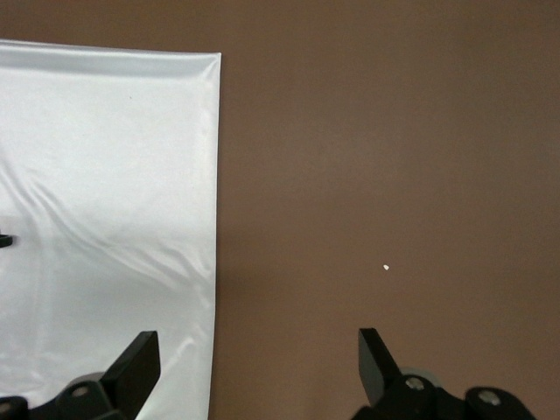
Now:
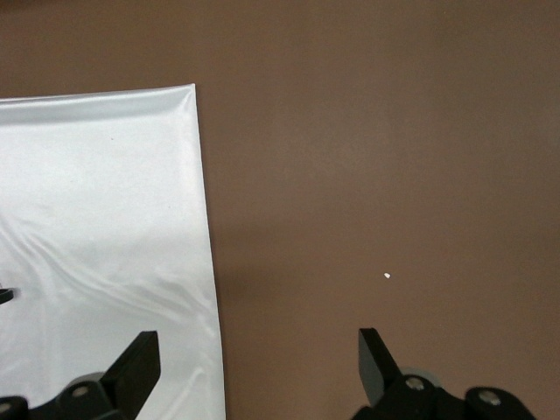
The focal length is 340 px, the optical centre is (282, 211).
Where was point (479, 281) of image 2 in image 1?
[473, 283]
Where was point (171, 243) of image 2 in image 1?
[177, 209]
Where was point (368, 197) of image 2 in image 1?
[378, 187]
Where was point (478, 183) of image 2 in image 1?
[484, 187]
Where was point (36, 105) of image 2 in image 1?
[56, 52]
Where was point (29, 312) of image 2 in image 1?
[23, 262]
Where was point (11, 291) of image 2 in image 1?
[10, 238]
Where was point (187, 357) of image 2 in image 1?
[179, 325]
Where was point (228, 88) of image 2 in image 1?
[254, 62]
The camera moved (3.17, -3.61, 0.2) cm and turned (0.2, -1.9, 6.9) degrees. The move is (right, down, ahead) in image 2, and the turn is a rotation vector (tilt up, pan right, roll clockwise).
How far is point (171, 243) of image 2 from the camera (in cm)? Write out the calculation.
In image 1: (177, 209)
Lens distortion: small
With the camera's turn undone = (177, 209) rotated by (-0.2, 1.9, -6.9) degrees = (190, 222)
Disparity in y = 222 - 243 = -21 px
Pixels from centre = 222 - 211 = 11 px
Depth = (focal length * move down - pixels from centre * move ahead) / disparity = (340 * (-3.61) - 11 * 0.2) / (-21) = (-1227.4 - 2.2) / (-21) = -1229.6 / (-21) = 58.6 cm
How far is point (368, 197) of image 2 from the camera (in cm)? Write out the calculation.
In image 1: (378, 187)
Lens distortion: small
With the camera's turn undone = (378, 187) rotated by (-0.2, 1.9, -6.9) degrees = (387, 176)
Disparity in y = 176 - 197 = -21 px
Pixels from centre = 176 - 211 = -35 px
Depth = (focal length * move down - pixels from centre * move ahead) / disparity = (340 * (-3.61) - (-35) * 0.2) / (-21) = (-1227.4 - (-7)) / (-21) = -1220.4 / (-21) = 58.1 cm
